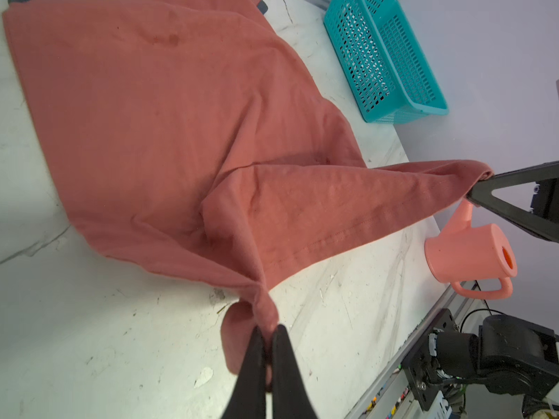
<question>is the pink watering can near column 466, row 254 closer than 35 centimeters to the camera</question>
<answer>no</answer>
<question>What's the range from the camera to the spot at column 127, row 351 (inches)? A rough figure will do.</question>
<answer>Roughly 7 inches from the viewpoint.</answer>
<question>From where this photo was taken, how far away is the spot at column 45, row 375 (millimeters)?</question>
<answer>Around 160 millimeters.</answer>
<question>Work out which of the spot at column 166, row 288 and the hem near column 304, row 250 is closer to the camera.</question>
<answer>The spot at column 166, row 288 is in front.</answer>
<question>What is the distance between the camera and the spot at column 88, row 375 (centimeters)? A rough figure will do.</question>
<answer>Roughly 17 centimeters.</answer>
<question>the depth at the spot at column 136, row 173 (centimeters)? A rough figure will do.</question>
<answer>About 23 centimeters from the camera.</answer>
